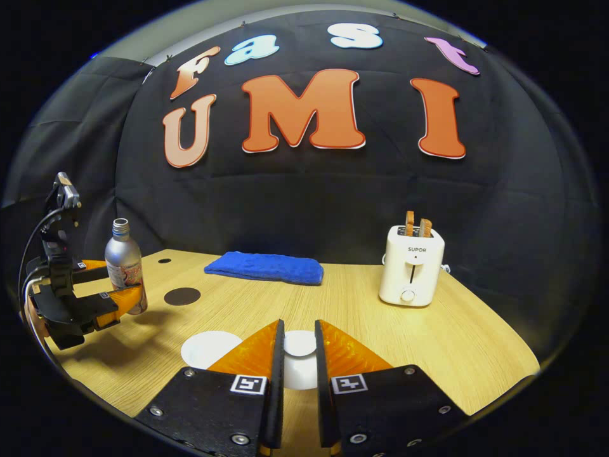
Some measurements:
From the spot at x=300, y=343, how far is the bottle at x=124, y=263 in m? Straight line: 0.278 meters.
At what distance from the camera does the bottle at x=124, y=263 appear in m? 0.206 meters, roughly.
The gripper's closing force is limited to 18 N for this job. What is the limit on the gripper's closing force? The closing force is limited to 18 N.
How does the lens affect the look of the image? The wide fisheye lens curves the scene and leaves the corners dark.
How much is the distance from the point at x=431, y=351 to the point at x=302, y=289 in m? About 0.362 meters apart.
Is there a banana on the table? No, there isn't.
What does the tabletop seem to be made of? It seems to be made of light-coloured wood or a wood-look laminate.
